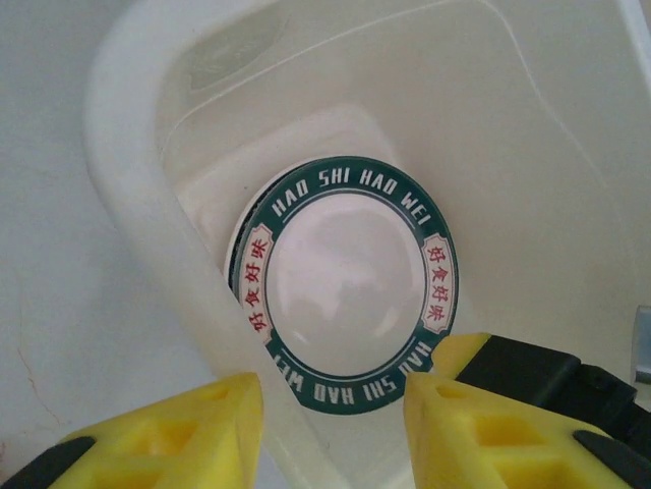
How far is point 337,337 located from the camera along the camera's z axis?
0.933ft

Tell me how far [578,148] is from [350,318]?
17.7cm

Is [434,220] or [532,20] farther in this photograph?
[434,220]

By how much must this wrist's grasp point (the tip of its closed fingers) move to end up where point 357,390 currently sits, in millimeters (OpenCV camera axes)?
(21, 69, 190)

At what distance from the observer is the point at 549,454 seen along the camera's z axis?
0.189ft

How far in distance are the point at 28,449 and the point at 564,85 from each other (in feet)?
1.138

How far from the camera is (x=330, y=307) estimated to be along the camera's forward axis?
28.3cm

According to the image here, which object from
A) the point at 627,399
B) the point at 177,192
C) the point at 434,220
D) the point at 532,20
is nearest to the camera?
the point at 627,399

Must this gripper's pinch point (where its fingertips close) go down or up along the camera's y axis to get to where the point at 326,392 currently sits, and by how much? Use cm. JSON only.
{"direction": "down", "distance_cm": 6.6}

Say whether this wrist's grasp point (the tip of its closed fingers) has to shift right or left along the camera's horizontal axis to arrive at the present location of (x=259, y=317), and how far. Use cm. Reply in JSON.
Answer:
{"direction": "left", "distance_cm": 4.4}

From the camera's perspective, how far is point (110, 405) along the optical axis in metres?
0.234

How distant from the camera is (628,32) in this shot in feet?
0.582

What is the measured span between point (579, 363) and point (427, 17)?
0.192 meters

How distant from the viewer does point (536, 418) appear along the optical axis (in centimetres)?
6.8

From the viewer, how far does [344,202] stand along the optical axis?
0.290m

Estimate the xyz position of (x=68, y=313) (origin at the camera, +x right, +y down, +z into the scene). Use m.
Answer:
(-0.148, 0.040, 0.227)

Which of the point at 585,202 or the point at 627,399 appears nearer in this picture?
the point at 627,399

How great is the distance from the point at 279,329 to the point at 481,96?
0.194 meters

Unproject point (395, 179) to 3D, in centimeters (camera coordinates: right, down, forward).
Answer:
(5.2, -4.8, 30.1)

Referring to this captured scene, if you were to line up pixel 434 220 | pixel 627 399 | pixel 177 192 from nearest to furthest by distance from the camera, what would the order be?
pixel 627 399, pixel 177 192, pixel 434 220

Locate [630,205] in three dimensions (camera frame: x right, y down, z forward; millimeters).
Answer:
(164, -21, 213)

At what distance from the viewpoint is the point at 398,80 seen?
0.272m

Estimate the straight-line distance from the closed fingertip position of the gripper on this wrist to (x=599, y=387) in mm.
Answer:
128

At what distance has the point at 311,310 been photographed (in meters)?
0.277

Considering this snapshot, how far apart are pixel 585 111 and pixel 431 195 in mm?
127

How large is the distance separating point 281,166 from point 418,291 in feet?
0.470

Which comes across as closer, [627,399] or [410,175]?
[627,399]
